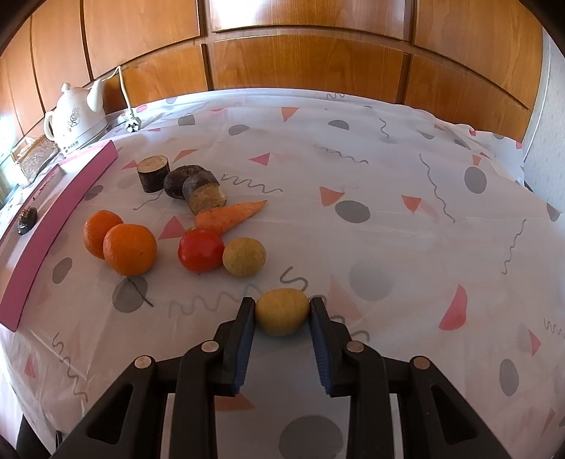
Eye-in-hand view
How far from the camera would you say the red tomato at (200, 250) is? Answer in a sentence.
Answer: The image puts the red tomato at (200, 250) at a depth of 13 centimeters.
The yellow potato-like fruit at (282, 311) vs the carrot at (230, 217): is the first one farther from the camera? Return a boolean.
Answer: false
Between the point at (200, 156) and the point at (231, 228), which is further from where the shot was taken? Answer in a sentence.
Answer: Looking at the point at (231, 228) and the point at (200, 156), the one further back is the point at (200, 156).
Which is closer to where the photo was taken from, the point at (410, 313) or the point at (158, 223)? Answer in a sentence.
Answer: Of the point at (410, 313) and the point at (158, 223), the lower depth value goes to the point at (410, 313).
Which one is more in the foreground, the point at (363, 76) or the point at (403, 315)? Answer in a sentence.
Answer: The point at (363, 76) and the point at (403, 315) differ in depth, and the closer of them is the point at (403, 315).
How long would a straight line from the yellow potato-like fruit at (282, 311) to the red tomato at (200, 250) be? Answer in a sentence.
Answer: The distance from the yellow potato-like fruit at (282, 311) to the red tomato at (200, 250) is 6 centimeters.
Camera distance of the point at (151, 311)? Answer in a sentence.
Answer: The point at (151, 311) has a depth from the camera of 12 centimeters.
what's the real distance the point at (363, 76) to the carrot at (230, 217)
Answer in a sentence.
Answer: Taking depth into account, the point at (363, 76) and the carrot at (230, 217) are 38 centimeters apart.
